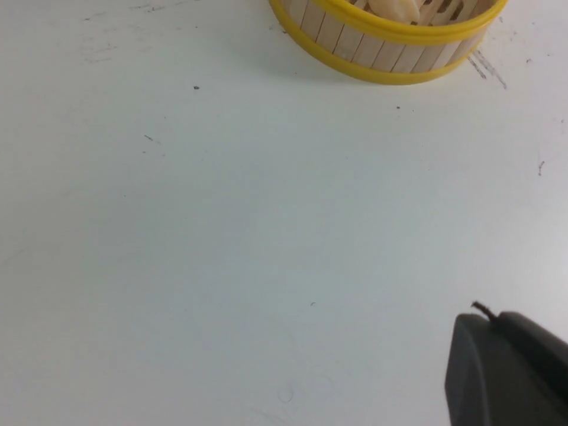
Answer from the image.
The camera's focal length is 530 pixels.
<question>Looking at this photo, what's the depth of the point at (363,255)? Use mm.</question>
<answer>I'd say 411 millimetres.</answer>
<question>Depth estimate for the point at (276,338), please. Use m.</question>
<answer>Close to 0.372 metres.</answer>
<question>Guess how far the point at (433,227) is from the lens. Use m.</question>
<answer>0.433 metres from the camera.</answer>
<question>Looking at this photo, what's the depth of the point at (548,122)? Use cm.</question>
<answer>50.3 centimetres or so.</answer>
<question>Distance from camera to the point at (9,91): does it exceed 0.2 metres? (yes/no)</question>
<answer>yes</answer>
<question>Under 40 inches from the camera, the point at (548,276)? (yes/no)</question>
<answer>yes</answer>
